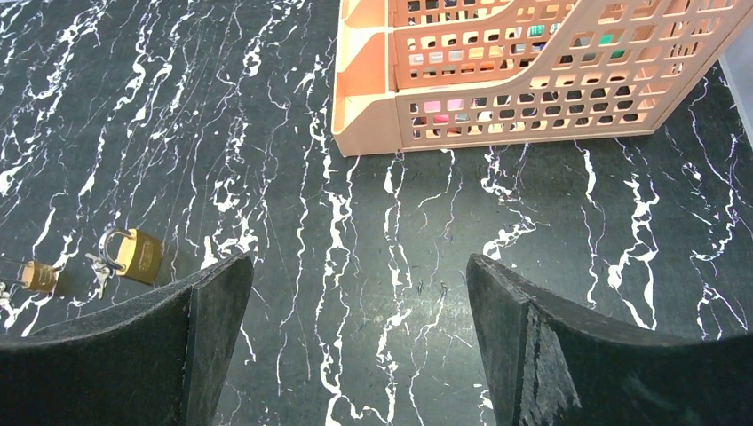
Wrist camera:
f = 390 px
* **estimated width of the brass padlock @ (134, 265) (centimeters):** 4.7
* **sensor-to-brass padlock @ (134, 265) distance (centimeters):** 37.5
